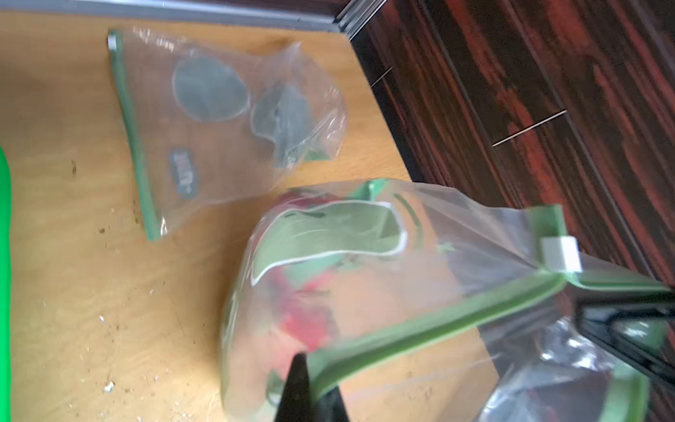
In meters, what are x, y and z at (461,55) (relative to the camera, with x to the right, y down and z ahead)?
(0.214, -0.258, 0.577)

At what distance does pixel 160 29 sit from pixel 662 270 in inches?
29.52

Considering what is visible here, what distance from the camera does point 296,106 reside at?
0.46 m

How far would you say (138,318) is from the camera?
1.029 feet

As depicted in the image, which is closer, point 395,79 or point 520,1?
point 520,1

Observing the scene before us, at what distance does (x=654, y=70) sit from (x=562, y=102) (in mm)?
96

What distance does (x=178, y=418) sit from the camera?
31.7 centimetres

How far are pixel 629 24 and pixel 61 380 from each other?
0.73m

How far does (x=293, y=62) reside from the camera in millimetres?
487

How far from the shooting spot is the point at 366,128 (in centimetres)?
62.1

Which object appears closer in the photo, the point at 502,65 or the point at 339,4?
the point at 502,65

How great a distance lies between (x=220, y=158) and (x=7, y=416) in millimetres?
291

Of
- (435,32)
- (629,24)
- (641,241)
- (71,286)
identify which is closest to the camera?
(71,286)

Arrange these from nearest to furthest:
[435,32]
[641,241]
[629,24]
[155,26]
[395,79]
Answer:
[155,26] < [629,24] < [641,241] < [435,32] < [395,79]

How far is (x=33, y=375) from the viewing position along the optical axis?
257mm

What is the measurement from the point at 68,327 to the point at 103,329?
28 millimetres

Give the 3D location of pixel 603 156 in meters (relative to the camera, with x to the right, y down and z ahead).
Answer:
(0.372, -0.076, 0.497)

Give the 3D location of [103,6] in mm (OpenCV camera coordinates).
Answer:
(-299, -245, 363)

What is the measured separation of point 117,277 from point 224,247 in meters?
0.12

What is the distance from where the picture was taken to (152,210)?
1.126 feet

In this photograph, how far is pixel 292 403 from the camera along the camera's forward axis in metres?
0.07

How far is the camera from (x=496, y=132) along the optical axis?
0.58m

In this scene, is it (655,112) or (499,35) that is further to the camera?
(499,35)
